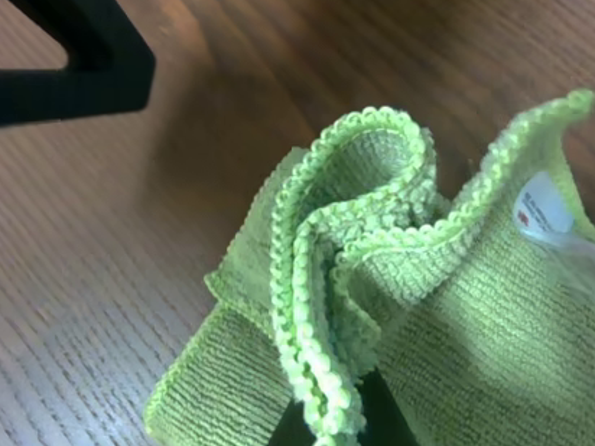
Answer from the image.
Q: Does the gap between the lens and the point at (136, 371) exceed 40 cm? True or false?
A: false
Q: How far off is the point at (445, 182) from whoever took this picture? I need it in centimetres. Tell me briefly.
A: The point at (445, 182) is at a depth of 17.3 cm.
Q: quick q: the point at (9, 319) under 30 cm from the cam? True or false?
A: true
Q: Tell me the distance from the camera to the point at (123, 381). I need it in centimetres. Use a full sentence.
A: In camera coordinates, the point at (123, 381) has a depth of 16.3 cm.
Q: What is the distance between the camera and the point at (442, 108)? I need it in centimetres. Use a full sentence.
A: The estimated depth of the point at (442, 108) from the camera is 18.2 cm.
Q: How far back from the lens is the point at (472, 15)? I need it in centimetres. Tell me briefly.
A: The depth of the point at (472, 15) is 19.5 cm.
